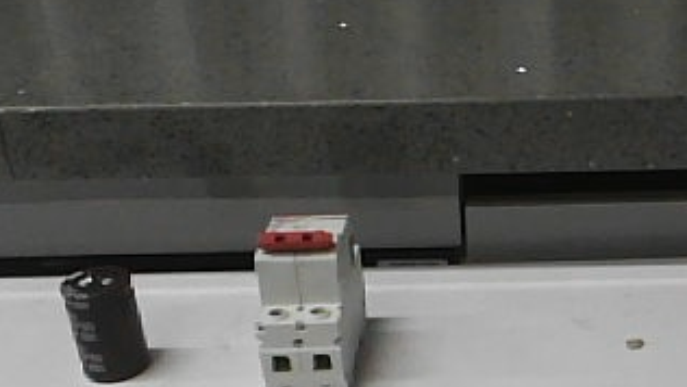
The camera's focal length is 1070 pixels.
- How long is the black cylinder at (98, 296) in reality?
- 5.2 centimetres
